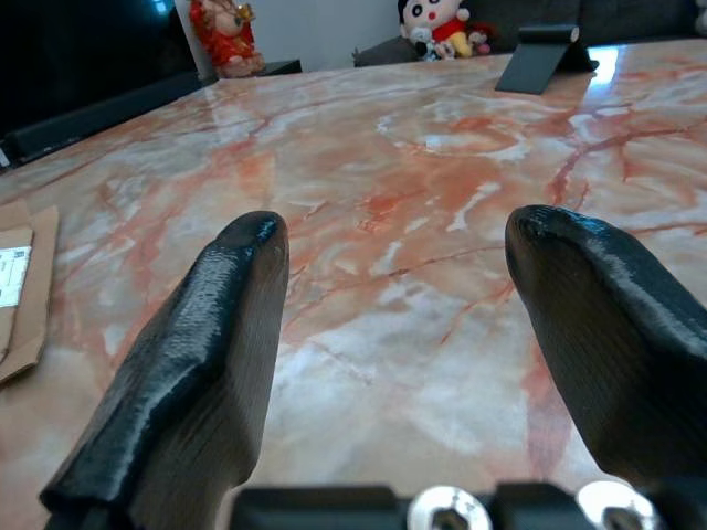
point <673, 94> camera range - 39.0 cm.
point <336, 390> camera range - 18.1 cm.
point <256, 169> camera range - 40.9 cm.
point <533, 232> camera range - 8.4 cm.
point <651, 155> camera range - 30.2 cm.
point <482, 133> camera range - 38.8 cm.
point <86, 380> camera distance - 21.1 cm.
